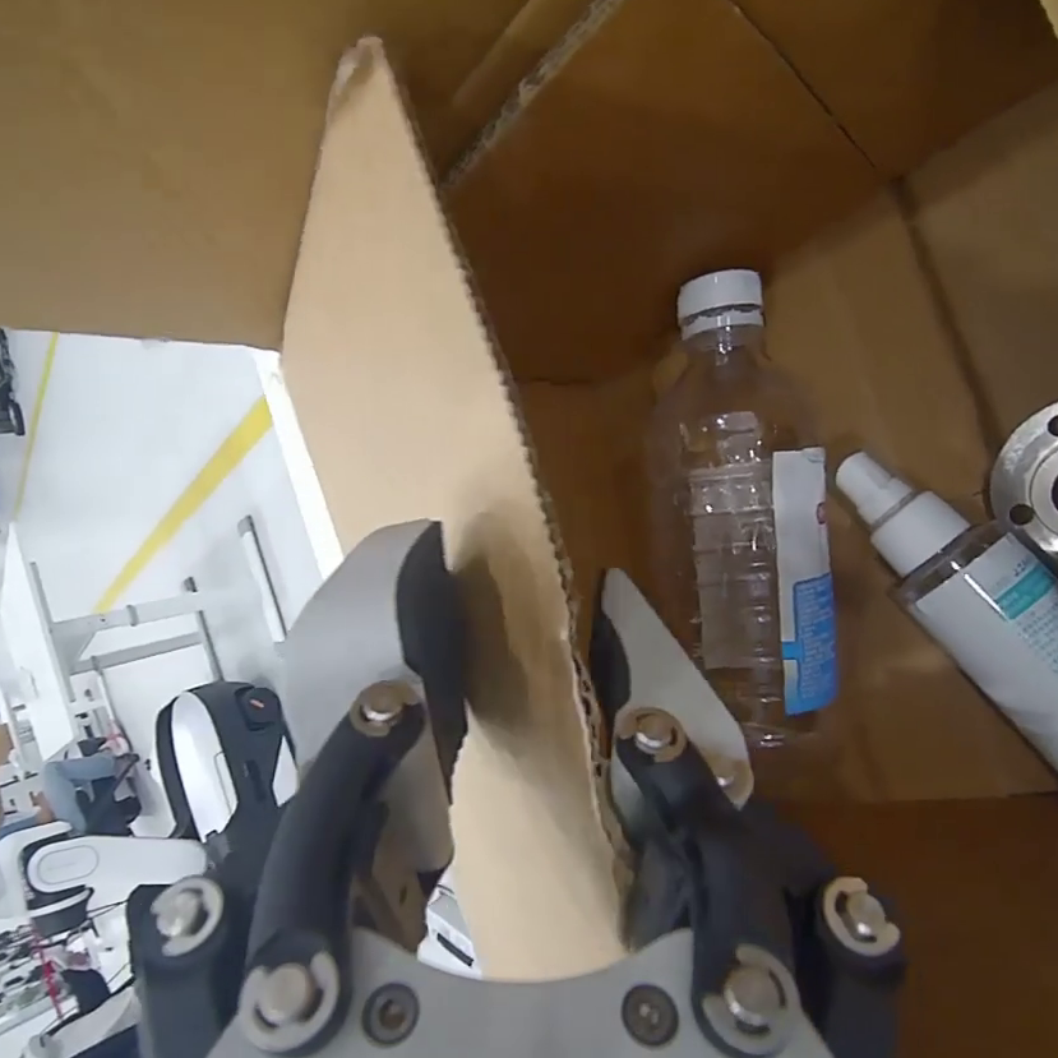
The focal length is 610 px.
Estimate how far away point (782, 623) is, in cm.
20.5
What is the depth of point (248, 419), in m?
1.935
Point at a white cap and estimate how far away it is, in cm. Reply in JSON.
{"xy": [910, 523], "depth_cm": 19.8}
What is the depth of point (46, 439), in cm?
371.8
